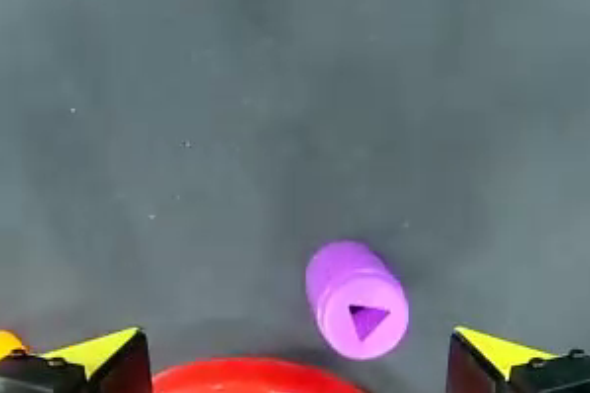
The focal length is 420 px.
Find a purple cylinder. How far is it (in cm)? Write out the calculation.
Location: (358, 297)
Edge pixels: (316, 318), (396, 279)
Size in the image = √((396 - 316)² + (318 - 279)²) = 89 px
Physical size ≈ 2.9 cm
Distance from the camera = focal length × physical size / size in the image = 420 × 2.9 / 89 = 13.7 cm
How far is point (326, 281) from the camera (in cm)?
14.5
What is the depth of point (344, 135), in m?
0.181
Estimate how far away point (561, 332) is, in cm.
18.8
